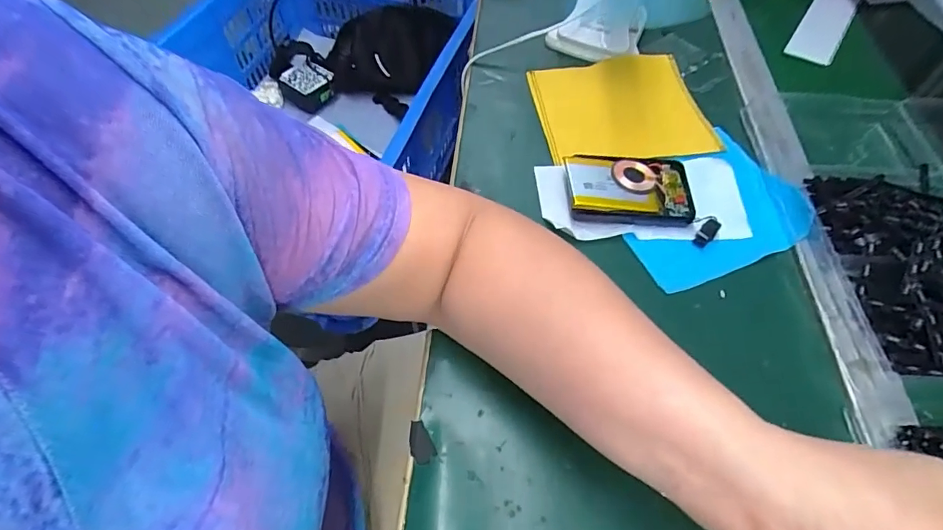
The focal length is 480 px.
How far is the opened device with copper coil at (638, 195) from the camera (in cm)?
42.7
